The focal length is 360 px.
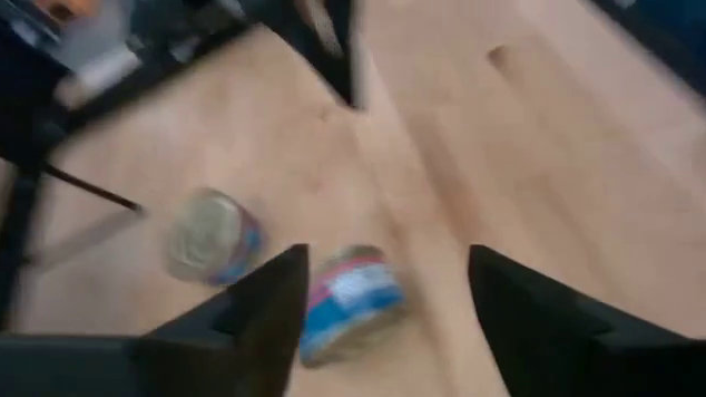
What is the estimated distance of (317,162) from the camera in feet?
1.175

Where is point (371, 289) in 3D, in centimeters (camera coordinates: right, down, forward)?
(1.1, 5.3, 21.0)

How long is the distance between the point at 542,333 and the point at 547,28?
0.334 meters

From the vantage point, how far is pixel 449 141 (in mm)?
309

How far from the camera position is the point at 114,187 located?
1.585 ft

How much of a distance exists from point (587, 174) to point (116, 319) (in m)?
0.455

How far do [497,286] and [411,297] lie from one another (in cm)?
18.6

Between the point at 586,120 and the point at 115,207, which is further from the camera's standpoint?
the point at 115,207

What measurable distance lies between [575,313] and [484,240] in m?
0.206

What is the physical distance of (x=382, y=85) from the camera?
0.368 meters

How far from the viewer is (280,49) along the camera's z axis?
466 millimetres

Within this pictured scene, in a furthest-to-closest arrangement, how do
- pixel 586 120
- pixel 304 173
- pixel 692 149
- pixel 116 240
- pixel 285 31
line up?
pixel 116 240
pixel 304 173
pixel 586 120
pixel 692 149
pixel 285 31

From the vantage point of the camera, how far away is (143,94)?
560 mm

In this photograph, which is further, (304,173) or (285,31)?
(304,173)

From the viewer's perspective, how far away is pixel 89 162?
1.765 feet

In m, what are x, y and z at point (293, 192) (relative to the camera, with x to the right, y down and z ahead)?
(-0.058, -0.006, 0.354)

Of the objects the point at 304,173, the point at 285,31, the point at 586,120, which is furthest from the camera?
the point at 304,173

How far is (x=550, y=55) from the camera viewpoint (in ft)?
1.002

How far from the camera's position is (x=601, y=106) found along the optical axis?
0.269 metres

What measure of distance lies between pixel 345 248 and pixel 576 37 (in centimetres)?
26.5

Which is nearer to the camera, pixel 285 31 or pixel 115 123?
pixel 285 31

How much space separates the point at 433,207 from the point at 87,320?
1.280ft

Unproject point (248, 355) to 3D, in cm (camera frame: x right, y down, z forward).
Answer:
(-1.7, 2.6, 5.8)
